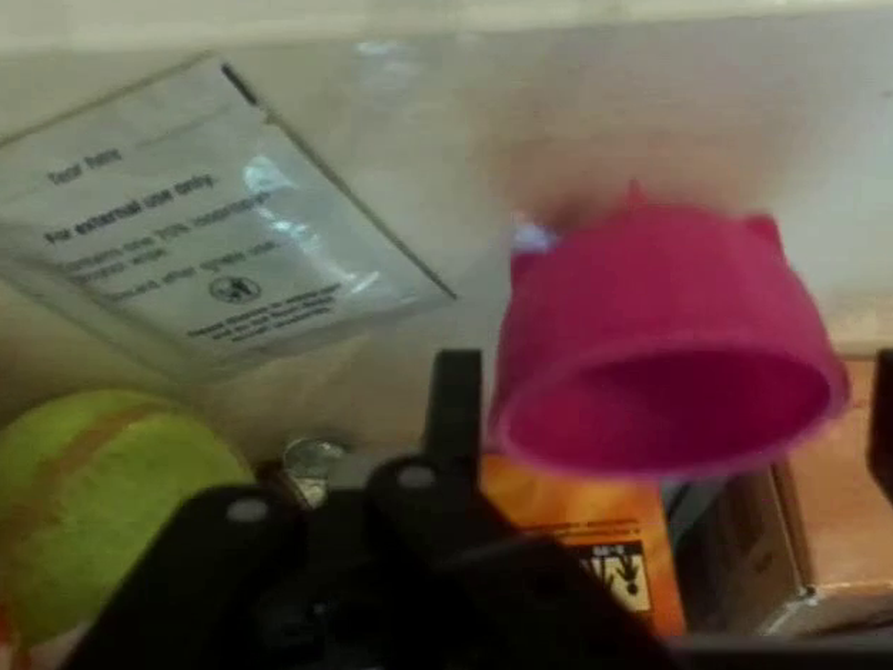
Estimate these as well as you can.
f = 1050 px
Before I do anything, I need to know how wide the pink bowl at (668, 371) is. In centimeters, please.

5.2 cm.

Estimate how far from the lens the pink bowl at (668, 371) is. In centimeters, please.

20.2 cm.

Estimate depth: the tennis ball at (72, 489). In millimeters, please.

198 mm.

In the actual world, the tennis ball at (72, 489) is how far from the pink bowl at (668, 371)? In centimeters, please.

11.6 cm.

